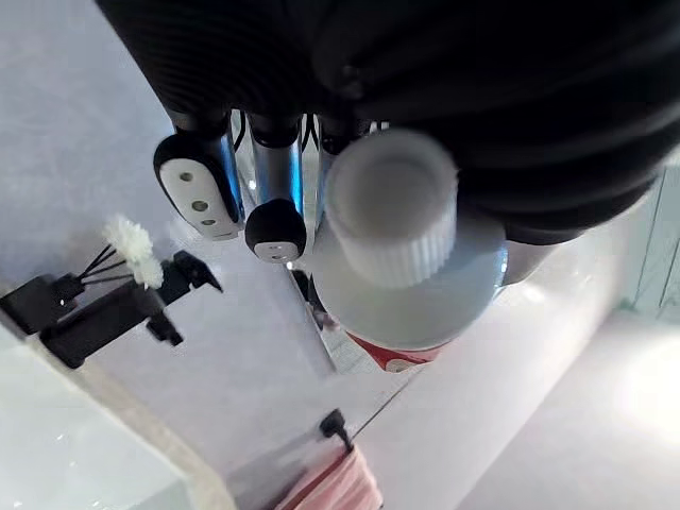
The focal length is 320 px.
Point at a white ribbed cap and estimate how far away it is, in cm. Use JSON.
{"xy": [391, 207], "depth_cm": 5.7}
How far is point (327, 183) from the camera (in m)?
0.064
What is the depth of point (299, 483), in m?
0.699
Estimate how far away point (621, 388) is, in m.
1.274
